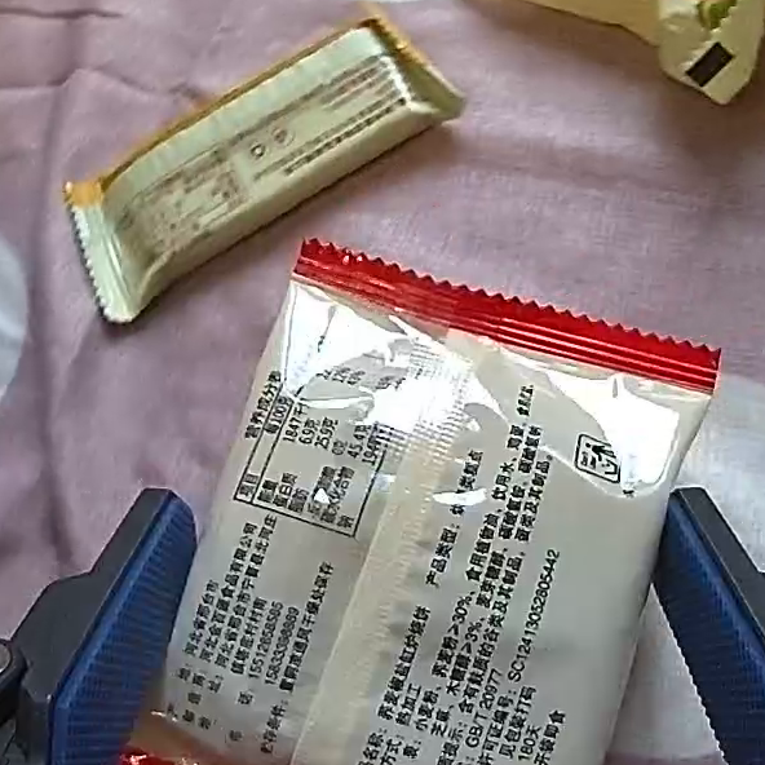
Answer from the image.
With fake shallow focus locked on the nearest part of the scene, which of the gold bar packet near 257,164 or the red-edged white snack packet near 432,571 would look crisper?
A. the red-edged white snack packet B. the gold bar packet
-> A.
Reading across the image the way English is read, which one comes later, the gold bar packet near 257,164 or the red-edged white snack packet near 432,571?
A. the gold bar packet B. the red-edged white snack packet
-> B.
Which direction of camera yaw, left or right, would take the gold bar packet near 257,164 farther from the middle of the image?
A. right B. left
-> A.
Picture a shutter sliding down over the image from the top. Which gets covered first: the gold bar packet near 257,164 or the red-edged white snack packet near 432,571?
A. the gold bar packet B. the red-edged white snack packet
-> A.
